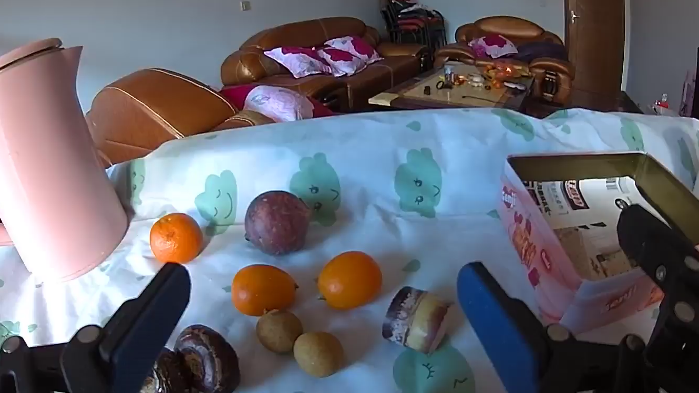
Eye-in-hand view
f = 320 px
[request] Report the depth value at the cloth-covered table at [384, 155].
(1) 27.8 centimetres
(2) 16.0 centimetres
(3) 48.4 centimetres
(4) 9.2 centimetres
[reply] (1) 27.8 centimetres
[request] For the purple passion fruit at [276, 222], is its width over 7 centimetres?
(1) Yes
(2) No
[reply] (2) No
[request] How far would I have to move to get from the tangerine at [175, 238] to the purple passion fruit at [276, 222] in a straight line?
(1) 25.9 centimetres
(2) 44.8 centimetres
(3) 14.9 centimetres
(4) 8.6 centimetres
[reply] (4) 8.6 centimetres
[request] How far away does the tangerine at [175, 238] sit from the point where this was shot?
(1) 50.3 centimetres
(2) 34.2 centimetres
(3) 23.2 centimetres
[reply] (3) 23.2 centimetres
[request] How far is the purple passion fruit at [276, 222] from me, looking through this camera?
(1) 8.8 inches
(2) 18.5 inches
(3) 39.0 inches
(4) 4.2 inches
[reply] (1) 8.8 inches
